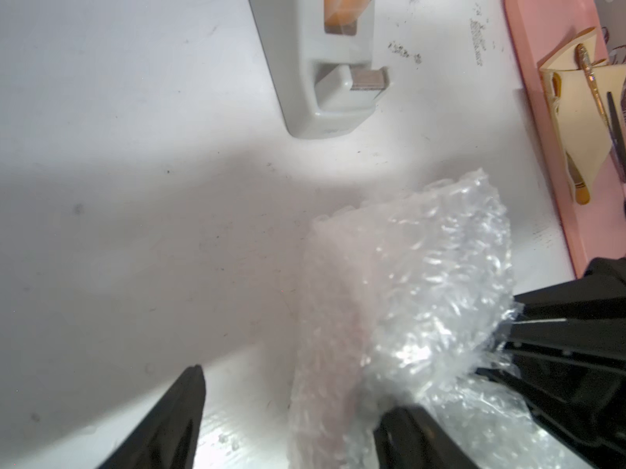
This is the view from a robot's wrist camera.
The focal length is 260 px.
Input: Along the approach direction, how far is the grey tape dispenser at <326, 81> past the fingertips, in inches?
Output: 3.2 inches
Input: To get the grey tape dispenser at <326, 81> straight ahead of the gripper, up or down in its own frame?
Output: up
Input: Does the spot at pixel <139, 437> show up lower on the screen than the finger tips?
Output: yes
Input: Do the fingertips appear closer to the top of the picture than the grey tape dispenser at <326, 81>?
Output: no
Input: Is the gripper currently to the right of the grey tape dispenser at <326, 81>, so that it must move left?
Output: no
